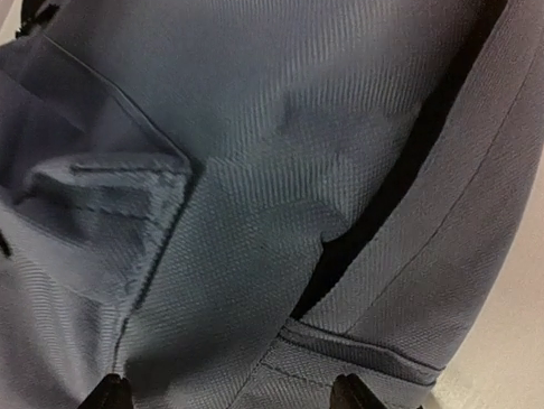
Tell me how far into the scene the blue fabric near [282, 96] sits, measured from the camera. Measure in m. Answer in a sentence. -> The blue fabric near [282, 96] sits 0.08m from the camera.
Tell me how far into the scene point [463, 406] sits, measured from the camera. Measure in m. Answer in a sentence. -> Point [463, 406] sits 0.16m from the camera.
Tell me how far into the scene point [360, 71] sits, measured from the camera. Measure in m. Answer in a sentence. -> Point [360, 71] sits 0.08m from the camera.
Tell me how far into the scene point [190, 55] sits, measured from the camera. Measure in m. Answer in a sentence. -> Point [190, 55] sits 0.09m from the camera.
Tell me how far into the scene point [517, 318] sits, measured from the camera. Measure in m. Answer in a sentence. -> Point [517, 318] sits 0.15m from the camera.
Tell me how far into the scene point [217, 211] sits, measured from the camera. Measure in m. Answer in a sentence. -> Point [217, 211] sits 0.09m from the camera.
